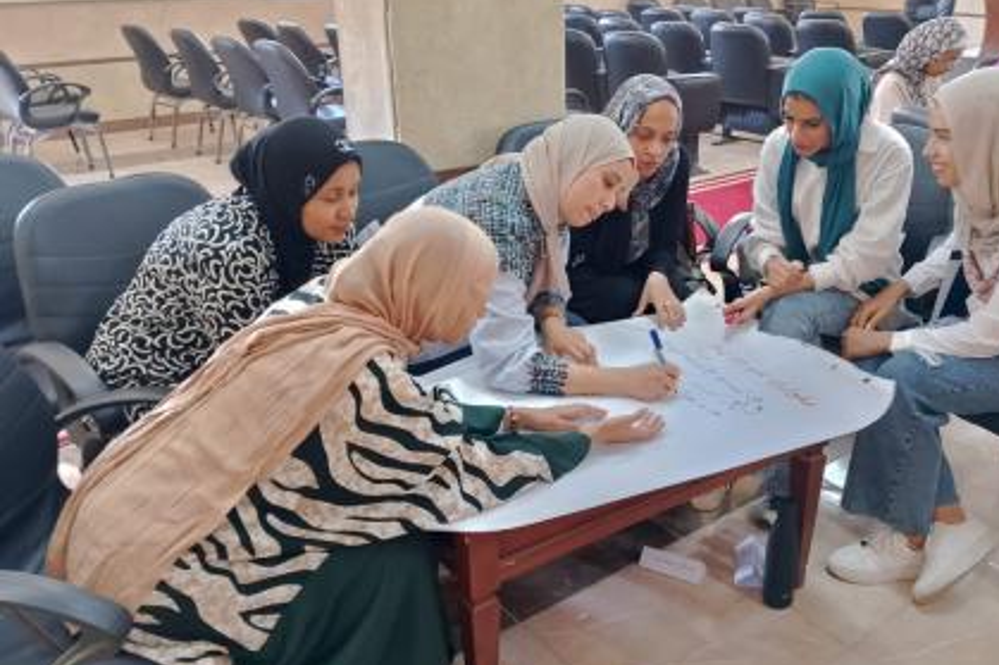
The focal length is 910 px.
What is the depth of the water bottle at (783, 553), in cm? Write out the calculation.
Edges: (787, 497), (777, 608)
Actual span ≈ 22.6 cm
Apparent span = sqrt((787 - 777)^2 + (608 - 497)^2) = 111 px
Distance = focal length * actual span / apparent span = 910 * 22.6 / 111 = 185.3 cm
